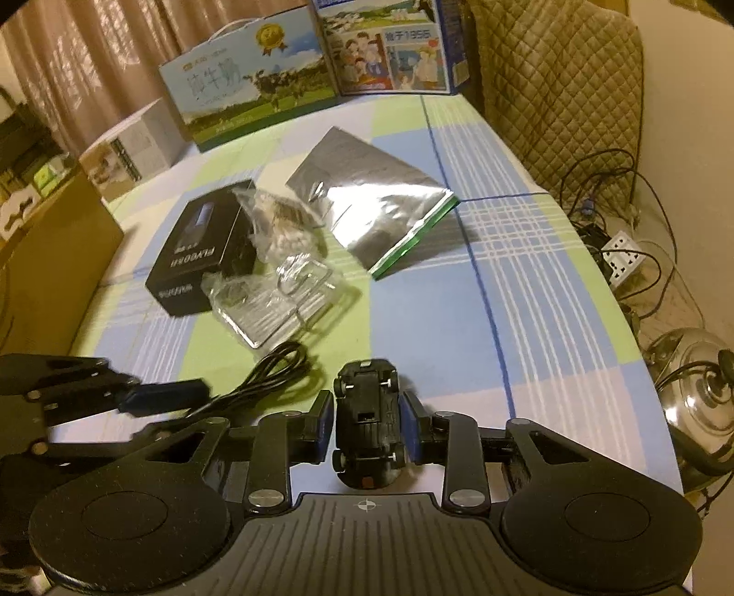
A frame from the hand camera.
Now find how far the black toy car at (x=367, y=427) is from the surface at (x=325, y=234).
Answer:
19.9 centimetres.
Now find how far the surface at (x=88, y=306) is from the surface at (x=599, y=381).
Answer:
51.7 centimetres.
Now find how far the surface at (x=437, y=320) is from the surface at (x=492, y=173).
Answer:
18.3 centimetres.
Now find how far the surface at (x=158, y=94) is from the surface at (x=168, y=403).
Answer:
170.4 centimetres.
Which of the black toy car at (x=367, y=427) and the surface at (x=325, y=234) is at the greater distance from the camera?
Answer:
The surface at (x=325, y=234).
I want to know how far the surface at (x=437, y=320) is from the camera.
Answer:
20.8 centimetres.
